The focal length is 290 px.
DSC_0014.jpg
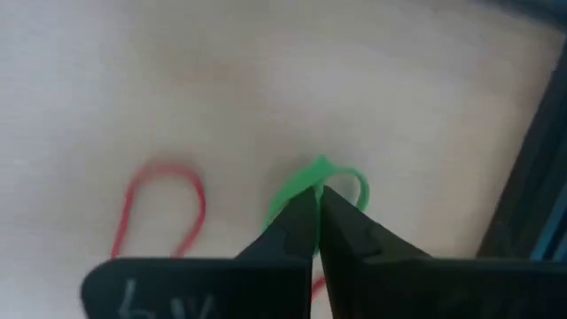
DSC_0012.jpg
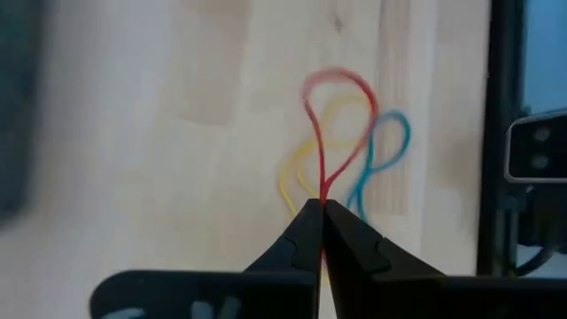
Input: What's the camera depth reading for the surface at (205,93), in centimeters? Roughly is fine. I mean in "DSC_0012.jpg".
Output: 19 cm
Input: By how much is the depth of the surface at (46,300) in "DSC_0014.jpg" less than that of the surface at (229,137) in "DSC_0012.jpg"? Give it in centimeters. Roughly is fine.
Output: 9 cm
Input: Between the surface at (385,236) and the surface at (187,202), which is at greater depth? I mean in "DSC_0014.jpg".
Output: the surface at (187,202)
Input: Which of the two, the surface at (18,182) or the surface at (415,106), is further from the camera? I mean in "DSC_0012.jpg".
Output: the surface at (415,106)
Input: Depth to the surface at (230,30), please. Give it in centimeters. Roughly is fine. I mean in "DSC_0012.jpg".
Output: 19 cm
